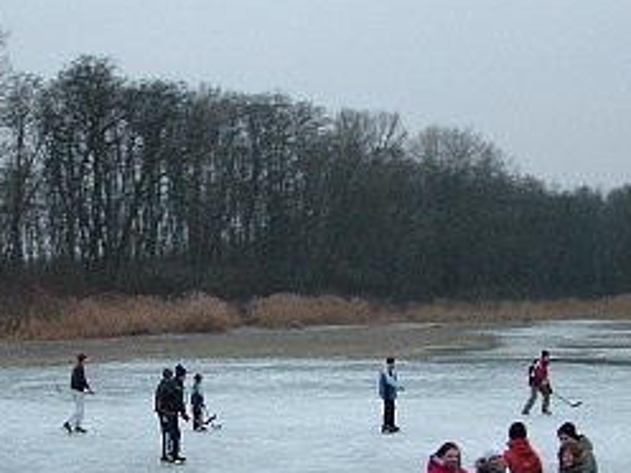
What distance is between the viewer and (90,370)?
118 ft

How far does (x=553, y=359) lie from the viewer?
4017 cm

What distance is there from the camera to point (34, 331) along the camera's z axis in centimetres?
5199

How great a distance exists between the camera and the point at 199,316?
58675 millimetres

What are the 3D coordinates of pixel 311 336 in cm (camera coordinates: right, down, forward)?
(-22, 530, 5927)

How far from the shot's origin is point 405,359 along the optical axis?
4100 centimetres

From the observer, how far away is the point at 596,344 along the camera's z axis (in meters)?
50.5

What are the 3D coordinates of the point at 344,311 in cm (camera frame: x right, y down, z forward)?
(187, 493, 7386)

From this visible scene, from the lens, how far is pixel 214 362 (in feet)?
128

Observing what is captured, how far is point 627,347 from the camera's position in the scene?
4830 centimetres

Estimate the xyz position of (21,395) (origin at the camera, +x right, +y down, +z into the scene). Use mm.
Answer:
(-7231, 3902, 27211)

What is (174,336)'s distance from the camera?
56.4 meters

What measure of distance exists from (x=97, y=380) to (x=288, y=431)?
43.2 ft
